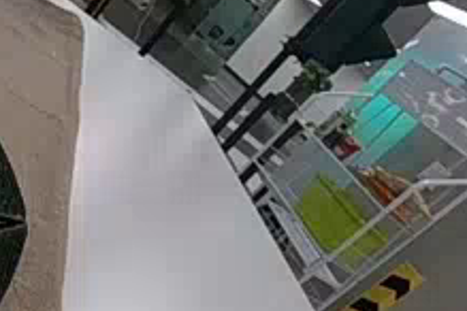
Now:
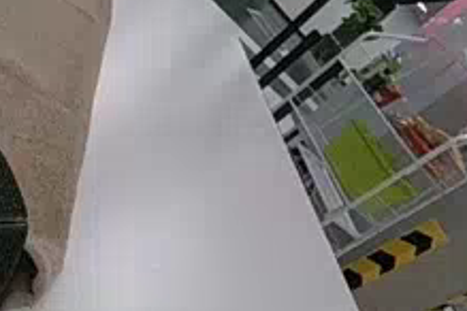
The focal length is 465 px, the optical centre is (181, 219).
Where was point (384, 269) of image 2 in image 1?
out of view
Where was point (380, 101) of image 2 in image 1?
[341, 154]
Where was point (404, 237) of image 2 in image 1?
[382, 283]
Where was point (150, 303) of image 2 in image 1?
out of view
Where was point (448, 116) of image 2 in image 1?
[406, 163]
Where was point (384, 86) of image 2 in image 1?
[343, 140]
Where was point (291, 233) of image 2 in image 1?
[276, 307]
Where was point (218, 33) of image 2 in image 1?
[181, 111]
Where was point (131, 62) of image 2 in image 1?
[102, 157]
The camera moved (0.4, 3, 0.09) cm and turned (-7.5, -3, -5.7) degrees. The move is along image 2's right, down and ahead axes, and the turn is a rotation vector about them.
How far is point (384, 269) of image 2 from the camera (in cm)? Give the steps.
Same point in image 1: out of view, so can't triangulate
Depth by eye ≈ 229.7 cm
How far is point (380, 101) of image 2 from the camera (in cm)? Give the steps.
Same point in image 1: (341, 154)
Lens distortion: small
Without the rotation = (341, 154) rotated by (7.5, 3, 5.7) degrees = (382, 107)
Shift in y = 107 - 101 = 6 px, too small to triangulate
Depth by eye ≈ 198.0 cm
